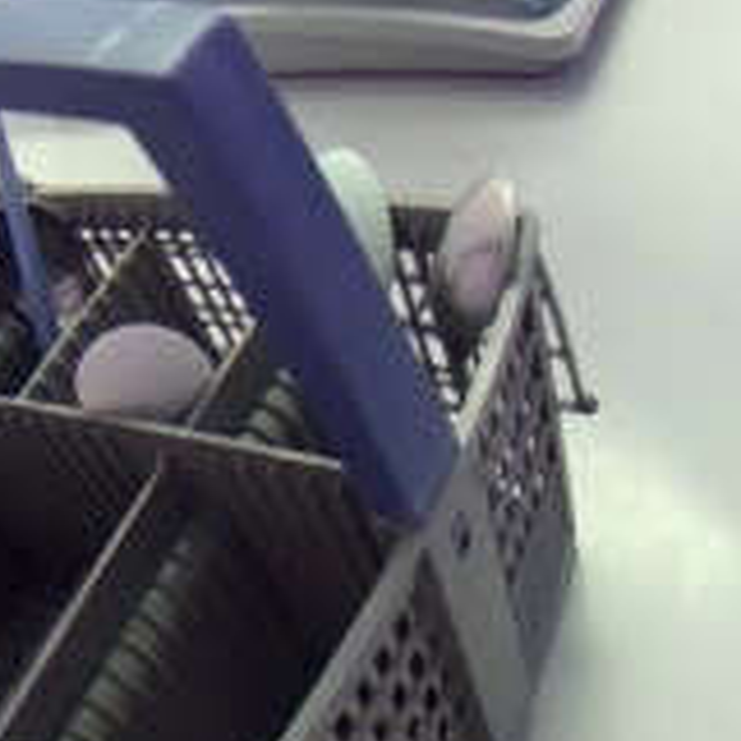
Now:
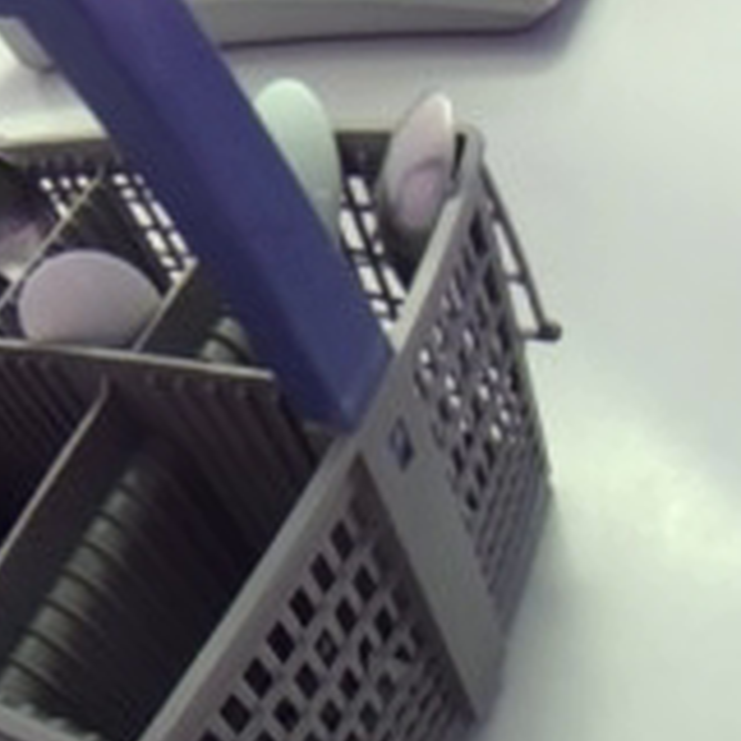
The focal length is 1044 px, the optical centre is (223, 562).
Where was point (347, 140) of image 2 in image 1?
[401, 214]
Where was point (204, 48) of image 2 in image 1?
[305, 159]
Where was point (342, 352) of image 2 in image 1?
[415, 452]
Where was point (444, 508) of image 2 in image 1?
[491, 589]
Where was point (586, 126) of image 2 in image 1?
[607, 173]
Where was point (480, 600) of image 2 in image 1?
[515, 669]
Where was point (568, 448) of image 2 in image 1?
[592, 509]
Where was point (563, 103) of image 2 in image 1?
[585, 149]
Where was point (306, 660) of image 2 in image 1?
out of view
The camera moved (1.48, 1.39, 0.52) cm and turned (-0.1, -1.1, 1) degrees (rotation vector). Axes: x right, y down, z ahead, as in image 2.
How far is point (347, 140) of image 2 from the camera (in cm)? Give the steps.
Match in image 1: (401, 214)
Lens distortion: too large to triangulate
Estimated depth ≈ 21.8 cm
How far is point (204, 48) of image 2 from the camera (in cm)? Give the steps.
Match in image 1: (305, 159)
Lens distortion: too large to triangulate
Estimated depth ≈ 12.6 cm
